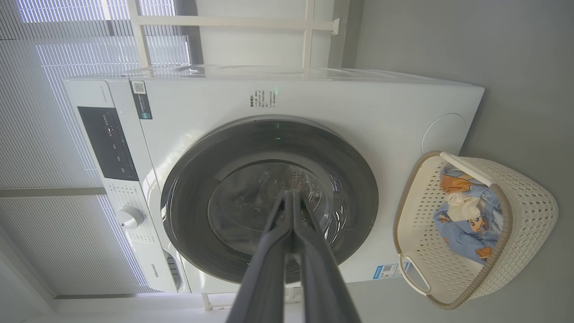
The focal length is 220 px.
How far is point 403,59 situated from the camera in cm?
70.7

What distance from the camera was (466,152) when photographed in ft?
1.608

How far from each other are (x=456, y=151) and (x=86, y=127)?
75.7cm

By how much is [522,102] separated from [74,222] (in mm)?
2113

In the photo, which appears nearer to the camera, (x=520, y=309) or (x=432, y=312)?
(x=520, y=309)

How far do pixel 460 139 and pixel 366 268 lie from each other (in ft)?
1.410

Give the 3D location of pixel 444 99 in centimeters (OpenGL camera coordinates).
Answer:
(31.9, 12.6, -42.6)

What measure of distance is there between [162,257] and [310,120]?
50.1 cm

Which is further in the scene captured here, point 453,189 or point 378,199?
point 378,199

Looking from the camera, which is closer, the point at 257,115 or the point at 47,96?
the point at 257,115

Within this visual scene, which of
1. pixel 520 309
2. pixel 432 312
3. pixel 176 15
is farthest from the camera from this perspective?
pixel 176 15

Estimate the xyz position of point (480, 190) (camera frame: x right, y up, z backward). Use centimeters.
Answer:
(33.1, -4.7, -35.7)

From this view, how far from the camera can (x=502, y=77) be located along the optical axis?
404 millimetres

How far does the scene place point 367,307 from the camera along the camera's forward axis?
40.09 inches

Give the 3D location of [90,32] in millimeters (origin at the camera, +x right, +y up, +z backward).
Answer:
(-909, 610, -976)

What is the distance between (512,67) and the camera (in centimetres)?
38.3

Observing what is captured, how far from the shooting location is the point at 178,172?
0.393 metres

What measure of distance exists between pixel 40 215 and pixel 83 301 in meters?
0.802

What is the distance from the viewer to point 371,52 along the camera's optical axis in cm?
90.3

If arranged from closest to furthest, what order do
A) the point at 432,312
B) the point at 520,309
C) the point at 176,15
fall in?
the point at 520,309, the point at 432,312, the point at 176,15

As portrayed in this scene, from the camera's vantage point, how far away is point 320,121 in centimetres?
42.1

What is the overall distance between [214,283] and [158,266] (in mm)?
153

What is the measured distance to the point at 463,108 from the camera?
0.440 m
